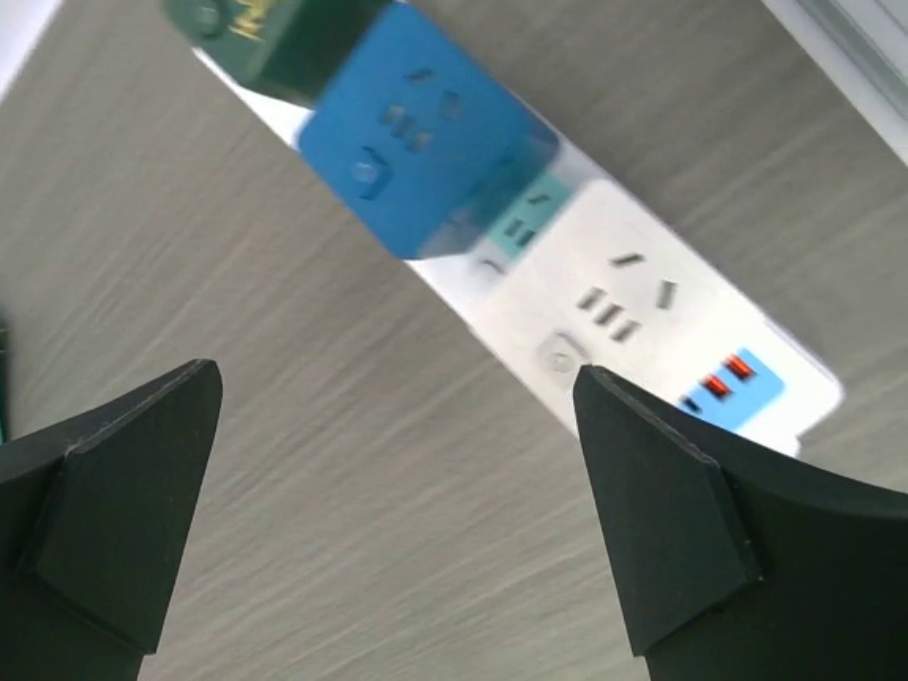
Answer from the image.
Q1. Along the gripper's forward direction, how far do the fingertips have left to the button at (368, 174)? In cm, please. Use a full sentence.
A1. Measured along the approach axis, the fingertips are short of the button at (368, 174) by 7.2 cm.

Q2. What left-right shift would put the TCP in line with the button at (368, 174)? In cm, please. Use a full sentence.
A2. The off-center distance of the button at (368, 174) from the gripper centerline is 0.9 cm left.

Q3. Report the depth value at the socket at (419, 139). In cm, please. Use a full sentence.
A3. From the viewpoint of this photo, the socket at (419, 139) is 18.6 cm away.

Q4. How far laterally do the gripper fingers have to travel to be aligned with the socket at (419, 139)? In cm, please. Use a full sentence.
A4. Relative to the jaws, the side-to-side position of the socket at (419, 139) is 0.7 cm right.

